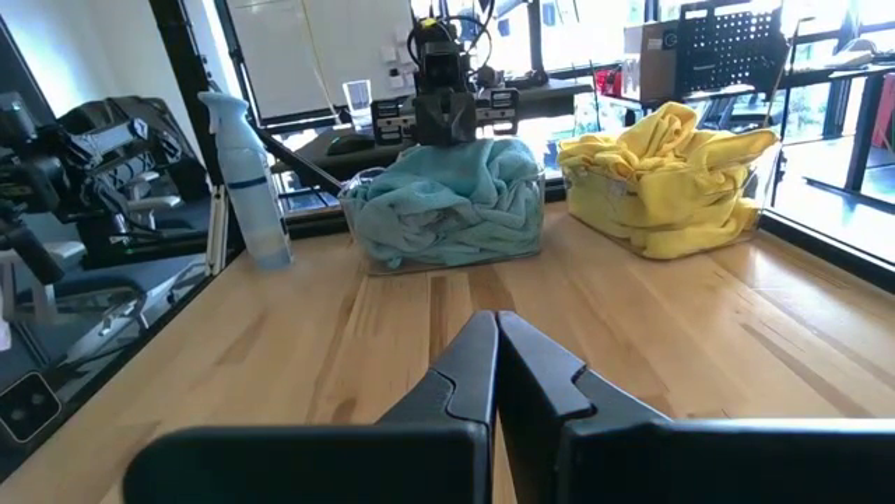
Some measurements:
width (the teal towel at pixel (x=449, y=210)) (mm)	144
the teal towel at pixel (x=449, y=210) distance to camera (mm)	536
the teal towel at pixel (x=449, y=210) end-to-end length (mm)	237
